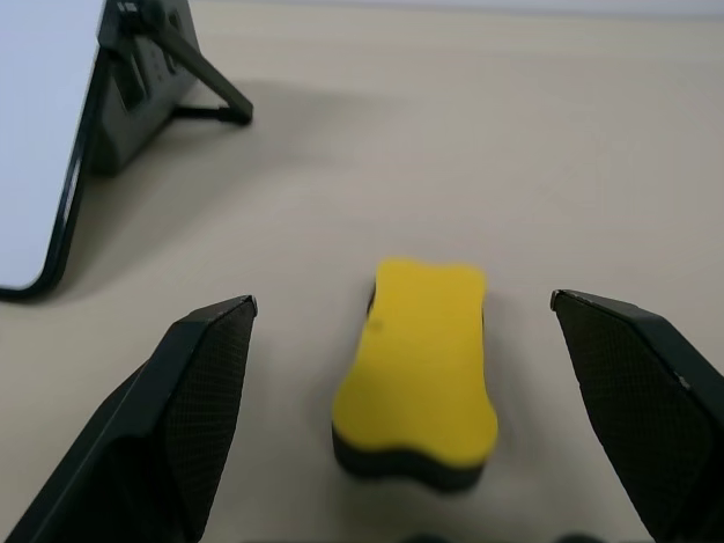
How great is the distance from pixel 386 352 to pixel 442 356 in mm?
14

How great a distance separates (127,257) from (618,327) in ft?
0.528

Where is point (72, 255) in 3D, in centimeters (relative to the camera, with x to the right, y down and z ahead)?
(-11.0, -0.6, 17.0)

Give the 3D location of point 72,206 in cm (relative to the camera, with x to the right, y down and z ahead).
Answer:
(-10.1, -2.3, 15.6)

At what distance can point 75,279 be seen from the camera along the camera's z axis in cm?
16.1

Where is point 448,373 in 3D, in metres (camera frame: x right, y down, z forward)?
(0.021, 0.025, 0.114)

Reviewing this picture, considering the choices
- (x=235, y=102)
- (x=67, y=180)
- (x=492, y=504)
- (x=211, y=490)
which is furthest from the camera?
(x=235, y=102)

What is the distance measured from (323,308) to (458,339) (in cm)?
4.6

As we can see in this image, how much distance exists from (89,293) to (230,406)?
0.331ft

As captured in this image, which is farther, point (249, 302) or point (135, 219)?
point (135, 219)

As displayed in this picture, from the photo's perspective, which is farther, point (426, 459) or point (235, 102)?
point (235, 102)

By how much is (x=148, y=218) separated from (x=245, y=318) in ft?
0.382

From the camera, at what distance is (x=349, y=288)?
0.154 meters

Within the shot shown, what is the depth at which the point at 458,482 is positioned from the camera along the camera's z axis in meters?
0.102

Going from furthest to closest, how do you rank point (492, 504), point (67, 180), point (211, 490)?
point (67, 180), point (492, 504), point (211, 490)

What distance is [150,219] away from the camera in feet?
0.611

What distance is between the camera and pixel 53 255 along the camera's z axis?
15.2 centimetres

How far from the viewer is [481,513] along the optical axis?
103 millimetres

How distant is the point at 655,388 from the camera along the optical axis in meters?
0.068

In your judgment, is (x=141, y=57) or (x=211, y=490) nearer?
(x=211, y=490)

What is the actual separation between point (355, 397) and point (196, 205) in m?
0.125

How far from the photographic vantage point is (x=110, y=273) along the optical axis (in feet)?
0.534

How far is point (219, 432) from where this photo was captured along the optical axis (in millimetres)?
78
